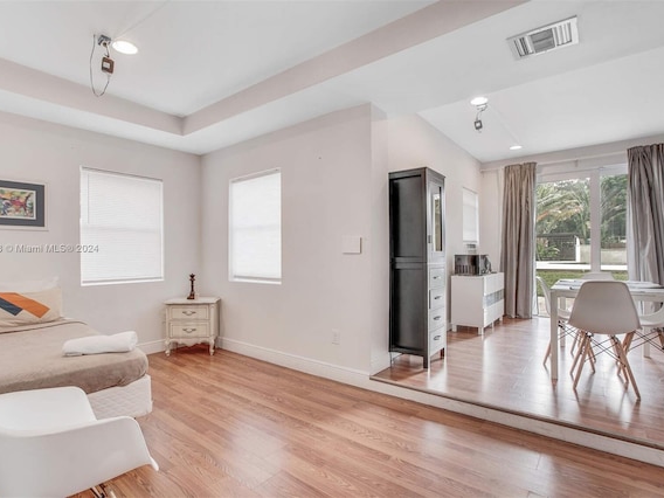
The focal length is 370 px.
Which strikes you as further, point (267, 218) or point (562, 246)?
point (562, 246)

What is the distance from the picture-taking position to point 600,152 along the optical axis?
560cm

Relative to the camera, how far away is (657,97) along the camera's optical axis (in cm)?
394

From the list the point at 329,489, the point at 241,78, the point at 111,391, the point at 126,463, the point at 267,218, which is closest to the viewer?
the point at 126,463

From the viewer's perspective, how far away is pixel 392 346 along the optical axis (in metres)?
3.56

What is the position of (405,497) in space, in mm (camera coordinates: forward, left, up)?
(1840, -359, -1225)

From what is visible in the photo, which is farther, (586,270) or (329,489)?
(586,270)

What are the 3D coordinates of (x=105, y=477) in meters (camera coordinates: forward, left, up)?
(1.32, 0.82, -0.82)

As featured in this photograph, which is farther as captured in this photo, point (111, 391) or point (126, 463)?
point (111, 391)

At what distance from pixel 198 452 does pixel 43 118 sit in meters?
3.43

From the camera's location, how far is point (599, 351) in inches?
164

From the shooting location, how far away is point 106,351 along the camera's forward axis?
2.36 meters

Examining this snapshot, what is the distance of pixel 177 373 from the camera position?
3643 millimetres

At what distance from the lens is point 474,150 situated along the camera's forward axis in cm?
585

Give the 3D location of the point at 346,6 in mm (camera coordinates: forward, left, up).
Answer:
(2370, -92, 1548)

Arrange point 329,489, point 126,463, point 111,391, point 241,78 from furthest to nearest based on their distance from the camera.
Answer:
point 241,78, point 111,391, point 329,489, point 126,463

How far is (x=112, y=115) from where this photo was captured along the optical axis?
3565mm

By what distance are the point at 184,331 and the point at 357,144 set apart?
114 inches

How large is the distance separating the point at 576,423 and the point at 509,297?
4020 mm

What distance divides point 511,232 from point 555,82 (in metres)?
3.00

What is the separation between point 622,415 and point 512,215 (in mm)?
4148

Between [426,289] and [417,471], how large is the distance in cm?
163

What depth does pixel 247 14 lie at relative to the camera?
2403mm
